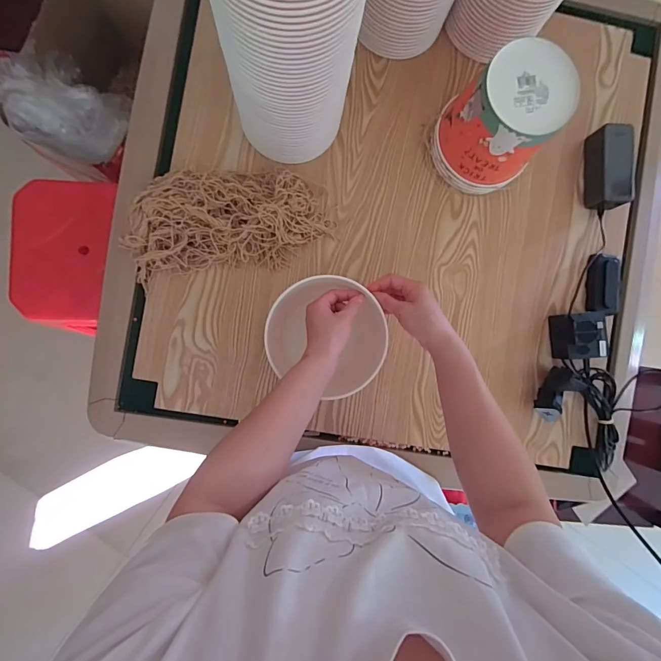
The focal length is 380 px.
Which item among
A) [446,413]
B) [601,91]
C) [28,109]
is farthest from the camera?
[28,109]

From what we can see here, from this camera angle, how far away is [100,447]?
2.18 metres

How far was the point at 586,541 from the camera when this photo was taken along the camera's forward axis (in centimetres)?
157.8

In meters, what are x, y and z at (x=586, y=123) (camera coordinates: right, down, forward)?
(0.457, -0.368, 0.681)

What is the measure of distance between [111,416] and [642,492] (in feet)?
4.51

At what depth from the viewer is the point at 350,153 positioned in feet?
2.12

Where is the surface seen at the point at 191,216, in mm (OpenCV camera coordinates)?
(-206, -169, 568)

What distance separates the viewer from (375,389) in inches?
25.64

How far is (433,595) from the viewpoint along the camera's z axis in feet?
0.88

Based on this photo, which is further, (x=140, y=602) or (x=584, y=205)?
(x=584, y=205)

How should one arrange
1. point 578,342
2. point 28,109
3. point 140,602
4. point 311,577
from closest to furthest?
1. point 140,602
2. point 311,577
3. point 578,342
4. point 28,109

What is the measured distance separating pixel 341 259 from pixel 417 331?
220 millimetres

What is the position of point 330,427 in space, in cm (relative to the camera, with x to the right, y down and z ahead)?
(0.0, 16.2, 64.1)

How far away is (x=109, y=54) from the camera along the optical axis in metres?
0.98

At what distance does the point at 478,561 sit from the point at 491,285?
47.6 cm

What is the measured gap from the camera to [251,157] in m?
0.63

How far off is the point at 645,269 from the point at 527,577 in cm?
64.4

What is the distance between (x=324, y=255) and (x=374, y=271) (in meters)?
0.09

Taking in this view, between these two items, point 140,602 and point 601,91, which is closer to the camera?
point 140,602

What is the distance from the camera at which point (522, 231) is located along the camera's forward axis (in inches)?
26.55

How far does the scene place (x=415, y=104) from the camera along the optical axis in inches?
25.91

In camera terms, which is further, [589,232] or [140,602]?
[589,232]

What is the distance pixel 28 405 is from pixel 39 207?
5.227 feet
